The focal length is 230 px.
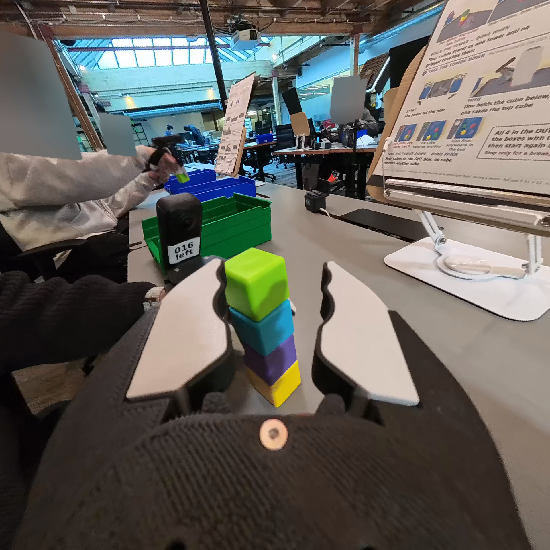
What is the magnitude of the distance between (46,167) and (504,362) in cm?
120.0

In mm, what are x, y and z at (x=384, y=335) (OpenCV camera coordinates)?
(39, 21, 81)

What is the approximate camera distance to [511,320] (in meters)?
0.302

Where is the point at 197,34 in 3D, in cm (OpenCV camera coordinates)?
(-162.0, -504.5, 484.1)

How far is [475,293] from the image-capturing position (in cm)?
34.7

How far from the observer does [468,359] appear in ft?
0.871

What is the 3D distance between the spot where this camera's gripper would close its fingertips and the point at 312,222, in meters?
0.584

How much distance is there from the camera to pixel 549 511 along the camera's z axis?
163mm

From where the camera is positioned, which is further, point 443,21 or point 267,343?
point 443,21

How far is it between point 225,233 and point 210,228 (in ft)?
0.131

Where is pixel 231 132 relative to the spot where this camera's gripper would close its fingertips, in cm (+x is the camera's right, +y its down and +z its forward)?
(-23.2, -75.6, 108.9)

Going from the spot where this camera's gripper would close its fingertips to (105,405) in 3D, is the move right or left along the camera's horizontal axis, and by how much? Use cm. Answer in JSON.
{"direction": "left", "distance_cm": 4.3}

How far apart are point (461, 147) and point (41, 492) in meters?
0.428

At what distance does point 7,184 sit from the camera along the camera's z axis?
748mm

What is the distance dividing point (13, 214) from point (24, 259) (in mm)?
177

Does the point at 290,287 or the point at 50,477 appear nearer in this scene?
the point at 50,477

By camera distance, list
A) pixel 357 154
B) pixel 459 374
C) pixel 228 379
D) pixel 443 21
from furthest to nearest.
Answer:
pixel 357 154 > pixel 443 21 > pixel 459 374 > pixel 228 379

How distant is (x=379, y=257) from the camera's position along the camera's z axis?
47.7 centimetres

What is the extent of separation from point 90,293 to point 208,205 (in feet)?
1.411

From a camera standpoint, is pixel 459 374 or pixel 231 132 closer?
pixel 459 374

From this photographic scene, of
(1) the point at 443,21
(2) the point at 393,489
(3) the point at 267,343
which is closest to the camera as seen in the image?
(2) the point at 393,489

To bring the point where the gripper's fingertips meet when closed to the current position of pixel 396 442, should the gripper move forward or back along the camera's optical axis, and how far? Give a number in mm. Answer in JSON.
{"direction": "back", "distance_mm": 96}

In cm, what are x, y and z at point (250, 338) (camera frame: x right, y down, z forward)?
(-2.2, 5.6, 20.4)

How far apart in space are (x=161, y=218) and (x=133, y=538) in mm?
245

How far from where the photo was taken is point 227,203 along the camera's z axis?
2.351 feet

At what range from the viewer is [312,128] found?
3.656 m

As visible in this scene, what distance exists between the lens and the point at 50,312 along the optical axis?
305 millimetres
